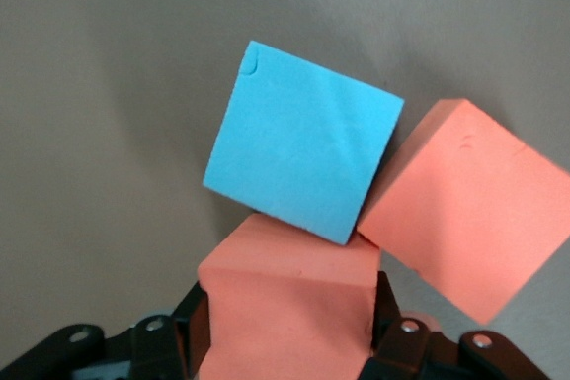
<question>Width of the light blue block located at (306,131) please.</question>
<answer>2.4in</answer>
